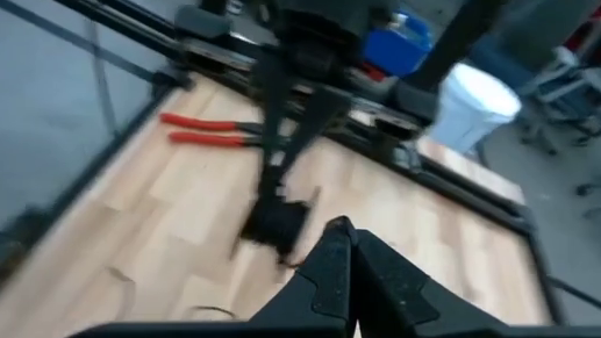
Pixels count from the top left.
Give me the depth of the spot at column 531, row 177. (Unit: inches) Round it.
111 in
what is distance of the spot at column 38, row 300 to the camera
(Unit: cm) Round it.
34 cm
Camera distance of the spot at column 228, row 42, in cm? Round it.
25 cm
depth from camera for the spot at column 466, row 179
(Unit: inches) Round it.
30 in
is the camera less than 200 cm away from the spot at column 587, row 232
No
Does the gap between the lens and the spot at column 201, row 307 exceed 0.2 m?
Yes
